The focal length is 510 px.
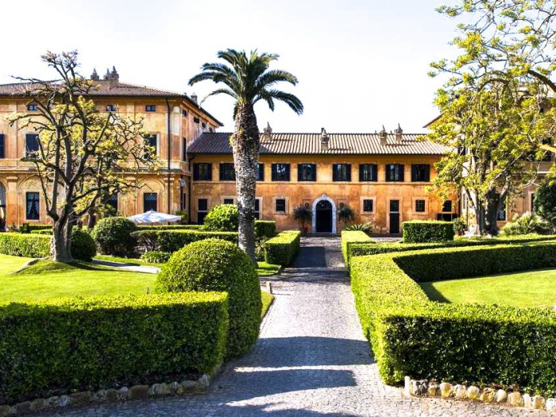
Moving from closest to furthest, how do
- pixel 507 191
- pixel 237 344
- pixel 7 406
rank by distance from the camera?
pixel 7 406 < pixel 237 344 < pixel 507 191

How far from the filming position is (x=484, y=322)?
6765 mm

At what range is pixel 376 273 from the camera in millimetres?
11570

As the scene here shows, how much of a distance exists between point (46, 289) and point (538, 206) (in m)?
26.4

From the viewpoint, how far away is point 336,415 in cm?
618

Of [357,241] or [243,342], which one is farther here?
[357,241]

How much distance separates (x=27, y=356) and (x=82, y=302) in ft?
3.49

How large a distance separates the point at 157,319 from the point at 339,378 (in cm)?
275

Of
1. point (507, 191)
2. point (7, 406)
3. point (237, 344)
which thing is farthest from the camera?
point (507, 191)

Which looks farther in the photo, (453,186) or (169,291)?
(453,186)

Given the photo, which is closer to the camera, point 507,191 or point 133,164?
point 507,191

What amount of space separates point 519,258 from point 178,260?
1438 centimetres

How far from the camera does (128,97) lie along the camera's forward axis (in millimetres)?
36881

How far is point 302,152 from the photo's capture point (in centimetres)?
3911

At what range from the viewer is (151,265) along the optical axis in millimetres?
21269

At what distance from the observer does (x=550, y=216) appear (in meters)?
28.6

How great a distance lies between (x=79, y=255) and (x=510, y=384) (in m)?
18.2

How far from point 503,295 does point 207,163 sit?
28730 mm

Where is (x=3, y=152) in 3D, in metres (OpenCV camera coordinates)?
(-19.44, -4.02, 38.30)

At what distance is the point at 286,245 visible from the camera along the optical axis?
2089 centimetres

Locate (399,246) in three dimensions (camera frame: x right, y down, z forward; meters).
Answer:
(4.47, 1.40, 18.49)

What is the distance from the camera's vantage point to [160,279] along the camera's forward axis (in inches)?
349

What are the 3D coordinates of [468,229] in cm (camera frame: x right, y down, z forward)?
(1189, 129, 3120)
